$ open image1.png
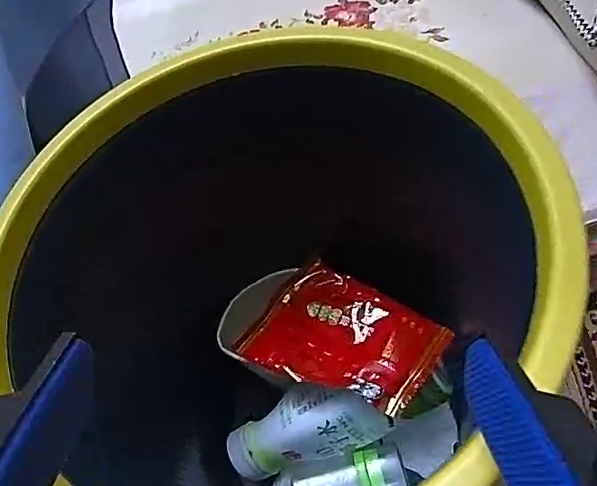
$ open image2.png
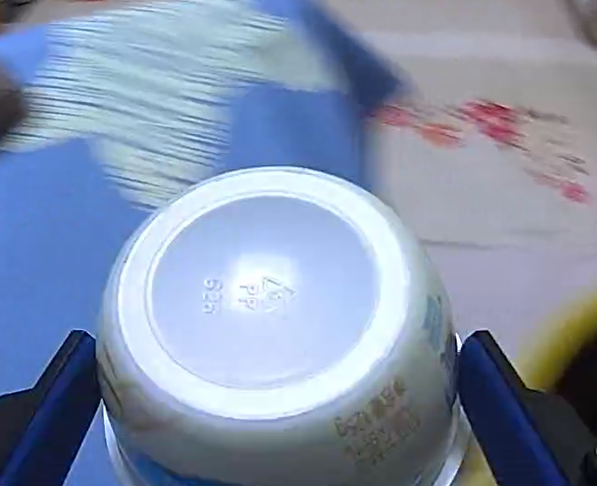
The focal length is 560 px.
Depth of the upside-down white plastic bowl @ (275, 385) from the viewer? 9.5 cm or so.
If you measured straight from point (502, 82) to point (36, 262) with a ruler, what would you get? roughly 119.7 cm
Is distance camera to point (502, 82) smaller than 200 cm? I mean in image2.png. yep
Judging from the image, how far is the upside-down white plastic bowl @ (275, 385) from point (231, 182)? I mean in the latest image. roughly 4.7 cm
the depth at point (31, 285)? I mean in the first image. Maybe 23.1 cm.
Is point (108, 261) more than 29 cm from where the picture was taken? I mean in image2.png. nope
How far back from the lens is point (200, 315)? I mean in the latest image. Roughly 10.4 cm from the viewpoint.
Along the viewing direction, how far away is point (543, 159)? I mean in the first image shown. Its depth is about 18.0 cm.
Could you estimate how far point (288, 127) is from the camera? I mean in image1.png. I'd estimate 28.3 cm.
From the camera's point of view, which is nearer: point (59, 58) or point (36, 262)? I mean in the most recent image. That would be point (36, 262).
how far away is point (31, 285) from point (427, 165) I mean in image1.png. Roughly 18.9 cm in a straight line.
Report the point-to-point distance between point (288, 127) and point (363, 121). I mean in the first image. The distance is about 4.0 cm.
